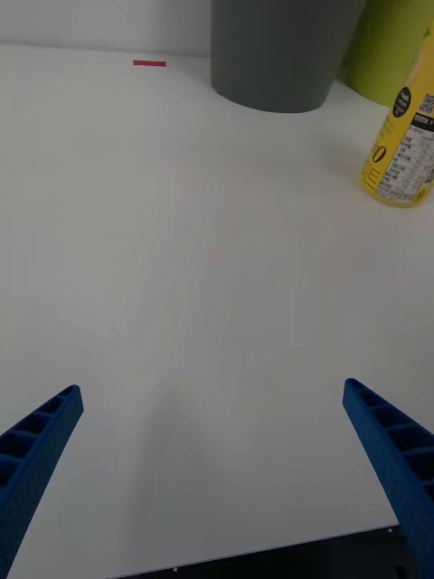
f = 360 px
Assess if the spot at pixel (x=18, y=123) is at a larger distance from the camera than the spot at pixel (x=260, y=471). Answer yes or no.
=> Yes
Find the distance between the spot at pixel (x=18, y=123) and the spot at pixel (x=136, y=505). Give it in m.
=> 0.367 m
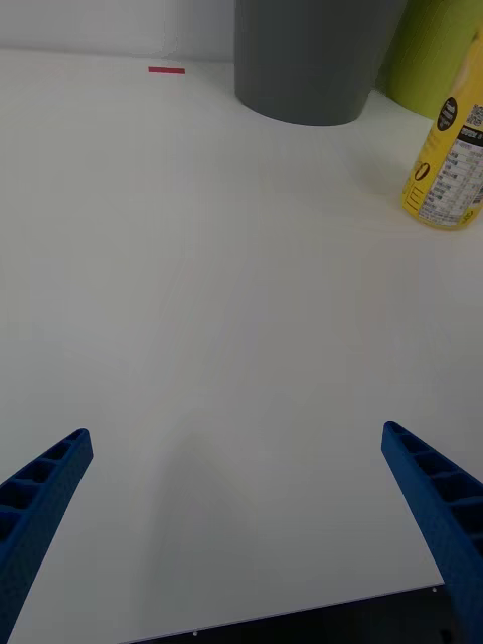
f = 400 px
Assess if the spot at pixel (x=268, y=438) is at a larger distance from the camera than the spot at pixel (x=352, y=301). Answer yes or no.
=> No
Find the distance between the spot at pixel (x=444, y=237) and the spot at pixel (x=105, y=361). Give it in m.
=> 0.275 m
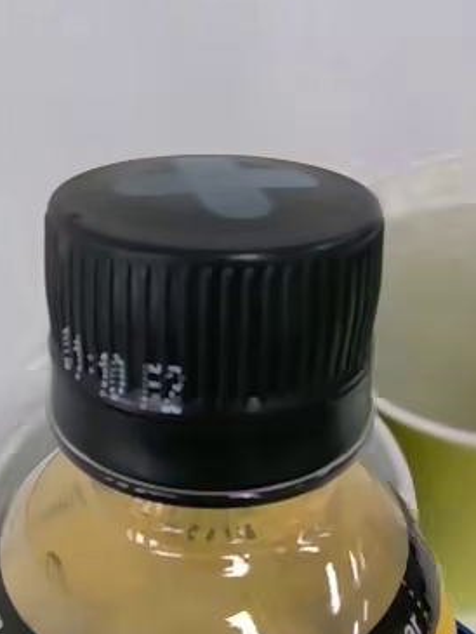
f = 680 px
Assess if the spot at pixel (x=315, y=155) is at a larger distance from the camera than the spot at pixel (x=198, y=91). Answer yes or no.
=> Yes
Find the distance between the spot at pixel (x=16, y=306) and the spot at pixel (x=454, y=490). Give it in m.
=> 0.247 m
